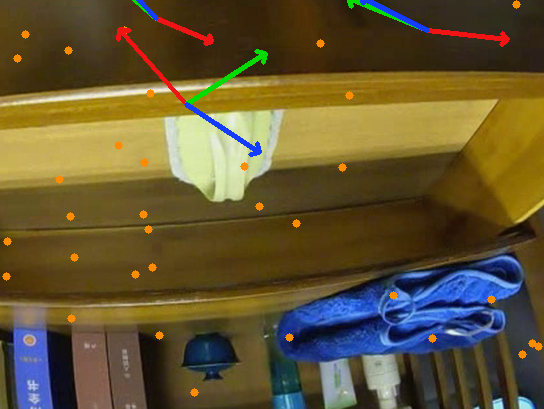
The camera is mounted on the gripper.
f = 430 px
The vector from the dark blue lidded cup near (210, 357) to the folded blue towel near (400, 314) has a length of twenty-five centimetres.
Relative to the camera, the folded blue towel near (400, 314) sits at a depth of thirty-two centimetres.
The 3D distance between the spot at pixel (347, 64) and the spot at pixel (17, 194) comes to thirty-three centimetres.
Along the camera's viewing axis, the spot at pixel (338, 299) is thirty-three centimetres out.
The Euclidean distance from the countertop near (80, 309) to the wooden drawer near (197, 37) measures twenty-four centimetres.
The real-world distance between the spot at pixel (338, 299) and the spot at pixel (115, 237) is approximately twenty-three centimetres.
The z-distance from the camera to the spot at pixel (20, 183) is thirty-two centimetres.
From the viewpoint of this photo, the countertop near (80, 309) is twenty-seven centimetres away.
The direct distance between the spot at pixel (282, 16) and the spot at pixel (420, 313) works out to twenty-eight centimetres.
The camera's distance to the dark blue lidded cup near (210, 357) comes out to forty-seven centimetres.
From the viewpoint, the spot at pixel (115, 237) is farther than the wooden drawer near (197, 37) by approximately thirty-one centimetres.
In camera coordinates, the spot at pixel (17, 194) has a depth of thirty-three centimetres.
